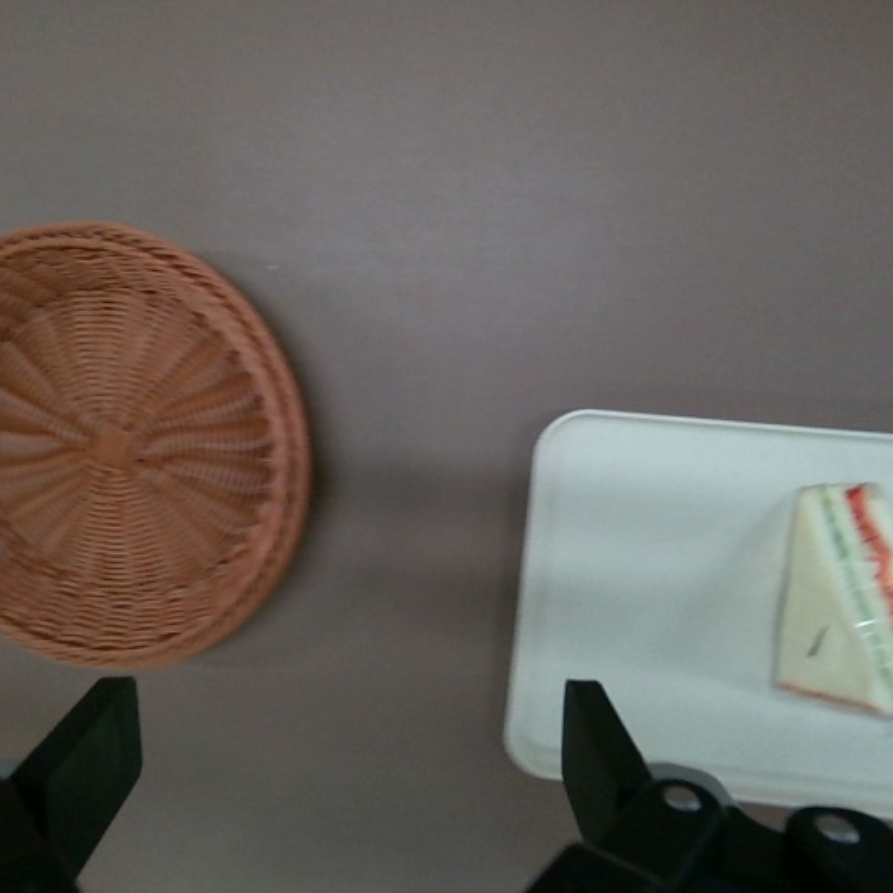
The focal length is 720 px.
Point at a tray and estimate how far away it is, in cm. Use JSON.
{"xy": [659, 512], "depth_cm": 48.7}
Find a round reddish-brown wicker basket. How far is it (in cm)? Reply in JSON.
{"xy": [97, 441], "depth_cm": 50.8}
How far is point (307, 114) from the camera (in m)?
0.472
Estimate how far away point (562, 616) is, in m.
0.505
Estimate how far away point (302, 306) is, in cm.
49.1
